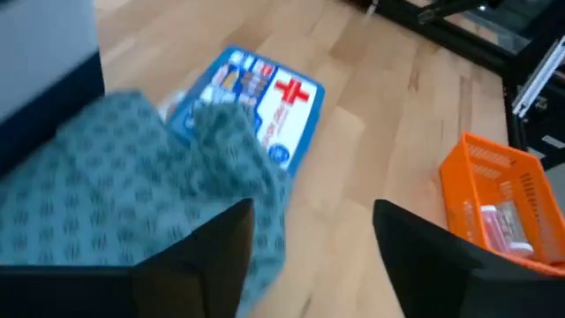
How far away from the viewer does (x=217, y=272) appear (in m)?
0.07

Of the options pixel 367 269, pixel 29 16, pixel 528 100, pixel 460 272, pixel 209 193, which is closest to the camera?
pixel 460 272

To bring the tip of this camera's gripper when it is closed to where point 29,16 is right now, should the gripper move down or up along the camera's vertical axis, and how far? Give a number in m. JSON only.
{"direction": "up", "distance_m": 0.095}

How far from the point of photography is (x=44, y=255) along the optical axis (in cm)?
17.0

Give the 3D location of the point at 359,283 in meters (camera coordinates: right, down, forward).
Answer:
(0.079, 0.129, 0.301)

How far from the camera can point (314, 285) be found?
28.4 centimetres

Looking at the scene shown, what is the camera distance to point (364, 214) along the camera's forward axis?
0.35 metres

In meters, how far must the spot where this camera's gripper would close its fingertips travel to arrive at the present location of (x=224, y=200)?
0.10

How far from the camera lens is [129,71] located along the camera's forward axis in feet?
1.12

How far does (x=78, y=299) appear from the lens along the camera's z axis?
3.7cm

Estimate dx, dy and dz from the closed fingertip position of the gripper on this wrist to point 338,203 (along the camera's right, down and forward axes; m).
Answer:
(0.055, 0.031, 0.237)

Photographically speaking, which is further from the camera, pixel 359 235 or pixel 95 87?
pixel 359 235

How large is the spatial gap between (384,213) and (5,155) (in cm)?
24.4

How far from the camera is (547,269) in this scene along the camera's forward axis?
1.009 feet

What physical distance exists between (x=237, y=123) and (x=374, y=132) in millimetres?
272

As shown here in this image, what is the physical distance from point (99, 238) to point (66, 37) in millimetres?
126

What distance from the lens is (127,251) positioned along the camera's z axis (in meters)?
0.17

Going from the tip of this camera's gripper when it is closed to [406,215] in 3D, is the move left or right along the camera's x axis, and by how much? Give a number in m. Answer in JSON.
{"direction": "right", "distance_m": 0.029}

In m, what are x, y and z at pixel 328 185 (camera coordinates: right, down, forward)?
(0.054, 0.028, 0.356)

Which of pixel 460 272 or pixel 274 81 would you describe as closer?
pixel 460 272

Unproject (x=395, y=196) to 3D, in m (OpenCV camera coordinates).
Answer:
(0.148, 0.046, 0.383)

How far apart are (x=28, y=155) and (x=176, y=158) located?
0.356ft

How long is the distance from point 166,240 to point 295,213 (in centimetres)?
17.4

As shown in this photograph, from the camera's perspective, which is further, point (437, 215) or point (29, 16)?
point (437, 215)

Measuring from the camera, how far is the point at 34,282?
0.118 feet

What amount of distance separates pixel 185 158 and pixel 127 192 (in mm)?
57

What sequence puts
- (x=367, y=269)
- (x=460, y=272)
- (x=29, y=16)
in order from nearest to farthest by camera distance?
1. (x=460, y=272)
2. (x=29, y=16)
3. (x=367, y=269)
